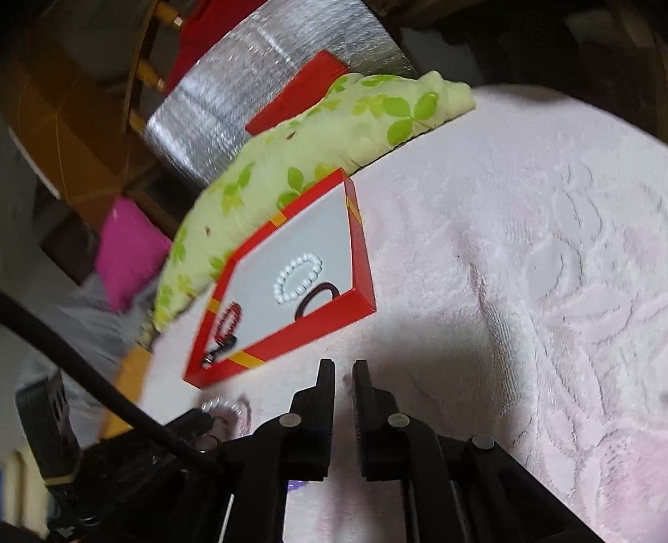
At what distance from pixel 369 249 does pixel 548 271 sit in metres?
0.171

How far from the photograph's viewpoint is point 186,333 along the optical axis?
1.640 feet

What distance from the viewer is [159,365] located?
0.519m

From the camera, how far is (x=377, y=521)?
102mm

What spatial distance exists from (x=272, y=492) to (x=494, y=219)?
22.8 cm

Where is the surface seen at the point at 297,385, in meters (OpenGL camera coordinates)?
(-0.031, -0.094, -0.210)

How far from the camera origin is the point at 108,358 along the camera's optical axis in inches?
26.43

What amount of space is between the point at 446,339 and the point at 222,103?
109.6 centimetres

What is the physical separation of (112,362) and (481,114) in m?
1.173

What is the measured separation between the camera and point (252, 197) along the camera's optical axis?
0.475m

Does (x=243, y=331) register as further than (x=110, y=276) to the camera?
No

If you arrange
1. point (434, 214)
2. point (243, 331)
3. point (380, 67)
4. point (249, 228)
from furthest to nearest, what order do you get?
point (380, 67) > point (249, 228) > point (243, 331) > point (434, 214)

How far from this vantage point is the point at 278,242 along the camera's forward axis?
425 mm

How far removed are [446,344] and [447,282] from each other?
50mm

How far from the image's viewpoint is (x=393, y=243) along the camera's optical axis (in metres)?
0.255

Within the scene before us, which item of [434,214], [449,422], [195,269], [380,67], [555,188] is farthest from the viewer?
[380,67]

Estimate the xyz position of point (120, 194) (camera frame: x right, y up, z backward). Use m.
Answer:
(-0.865, 0.337, -0.832)

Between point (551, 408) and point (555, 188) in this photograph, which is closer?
point (551, 408)

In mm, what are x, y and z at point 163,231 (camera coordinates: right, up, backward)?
(-673, 173, -928)

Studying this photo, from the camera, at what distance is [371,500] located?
114mm

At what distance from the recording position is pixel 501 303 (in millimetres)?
146

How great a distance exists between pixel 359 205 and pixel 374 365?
229mm

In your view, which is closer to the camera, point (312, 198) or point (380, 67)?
point (312, 198)
